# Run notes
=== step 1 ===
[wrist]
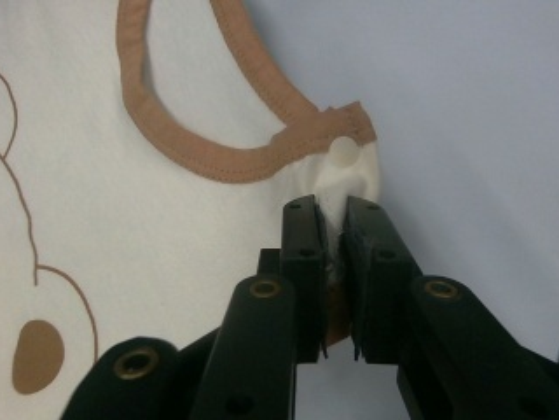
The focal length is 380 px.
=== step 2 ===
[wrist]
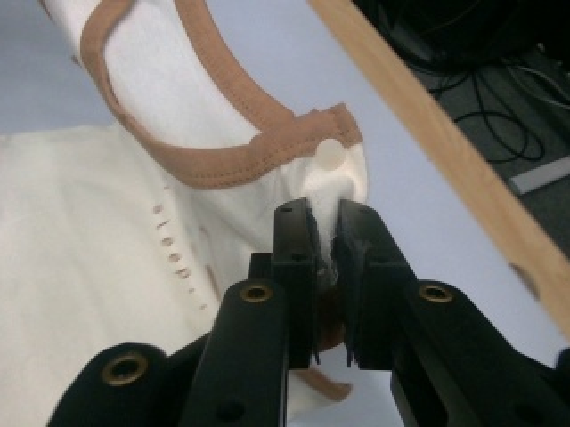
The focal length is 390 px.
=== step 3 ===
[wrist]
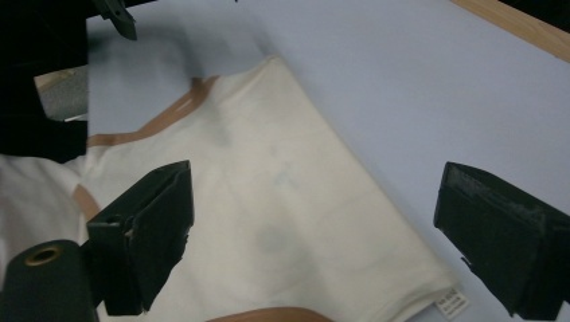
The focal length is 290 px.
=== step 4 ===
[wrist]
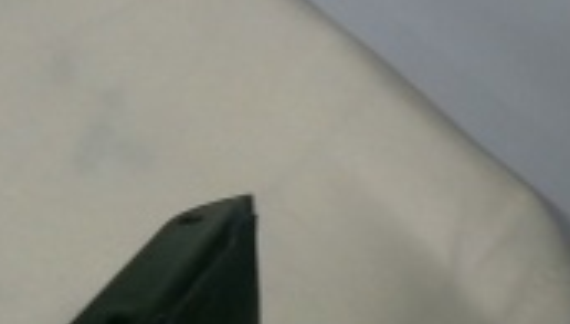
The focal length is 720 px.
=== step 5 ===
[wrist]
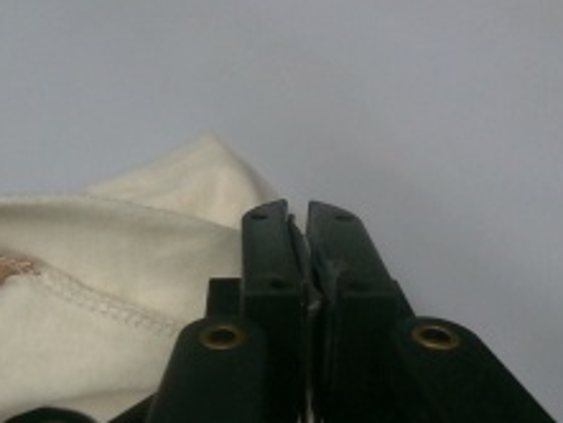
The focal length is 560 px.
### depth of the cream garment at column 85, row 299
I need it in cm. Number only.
13.9

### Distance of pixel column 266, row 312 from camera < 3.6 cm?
No

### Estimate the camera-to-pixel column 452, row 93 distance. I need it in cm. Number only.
21.0

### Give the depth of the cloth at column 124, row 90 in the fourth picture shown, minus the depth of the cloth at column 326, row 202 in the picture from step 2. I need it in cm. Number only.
9.6

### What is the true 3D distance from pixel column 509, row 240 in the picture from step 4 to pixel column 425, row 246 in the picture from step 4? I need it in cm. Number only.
1.8

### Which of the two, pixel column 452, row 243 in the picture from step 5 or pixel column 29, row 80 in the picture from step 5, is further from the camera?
pixel column 29, row 80 in the picture from step 5

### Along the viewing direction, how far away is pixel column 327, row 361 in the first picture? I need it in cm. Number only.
14.7

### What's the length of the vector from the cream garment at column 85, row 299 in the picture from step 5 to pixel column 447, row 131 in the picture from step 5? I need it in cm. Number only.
13.4

